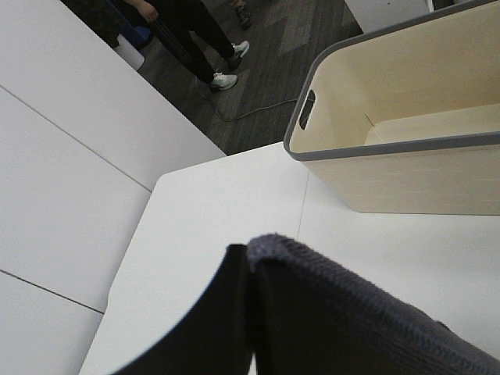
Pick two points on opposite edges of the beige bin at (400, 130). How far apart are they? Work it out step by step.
Real size ≈ 30.3 cm
Edges: (392, 27), (392, 212)
Size in the image = 212 − 27 = 185 px
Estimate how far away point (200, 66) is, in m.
2.842
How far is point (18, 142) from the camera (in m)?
0.988
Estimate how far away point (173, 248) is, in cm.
101.1
